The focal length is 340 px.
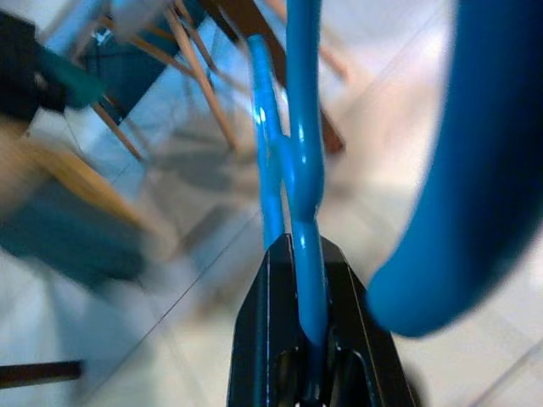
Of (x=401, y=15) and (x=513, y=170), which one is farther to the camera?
(x=401, y=15)

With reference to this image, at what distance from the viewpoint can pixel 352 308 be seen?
0.229 ft

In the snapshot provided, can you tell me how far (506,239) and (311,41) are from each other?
4.6 centimetres

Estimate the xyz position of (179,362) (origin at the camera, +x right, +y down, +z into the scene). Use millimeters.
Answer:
(-214, 382, 805)

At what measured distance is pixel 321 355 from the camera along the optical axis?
0.068 metres

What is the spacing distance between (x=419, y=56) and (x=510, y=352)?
63.7 centimetres

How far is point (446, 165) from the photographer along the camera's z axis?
0.047 meters

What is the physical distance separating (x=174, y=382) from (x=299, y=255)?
86.1 centimetres

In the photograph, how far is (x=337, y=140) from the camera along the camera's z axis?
79.0 centimetres

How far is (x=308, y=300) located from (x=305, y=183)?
2.3 cm

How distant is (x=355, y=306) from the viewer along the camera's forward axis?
0.230 feet

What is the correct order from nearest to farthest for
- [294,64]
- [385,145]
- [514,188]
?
1. [514,188]
2. [294,64]
3. [385,145]

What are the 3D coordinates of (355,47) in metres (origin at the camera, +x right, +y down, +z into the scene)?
(0.220, -0.391, 0.891)

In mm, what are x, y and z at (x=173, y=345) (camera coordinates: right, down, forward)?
(-234, 352, 828)

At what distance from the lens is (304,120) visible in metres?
0.065

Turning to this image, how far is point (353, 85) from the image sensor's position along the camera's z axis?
86.1cm

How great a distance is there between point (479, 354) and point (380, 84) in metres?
0.601

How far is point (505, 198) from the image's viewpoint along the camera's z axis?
0.141 feet

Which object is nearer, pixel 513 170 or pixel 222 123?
pixel 513 170

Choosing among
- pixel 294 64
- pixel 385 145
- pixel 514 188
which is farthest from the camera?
pixel 385 145

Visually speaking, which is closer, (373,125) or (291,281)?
(291,281)

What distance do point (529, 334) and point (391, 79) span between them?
586 mm

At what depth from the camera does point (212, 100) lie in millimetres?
939
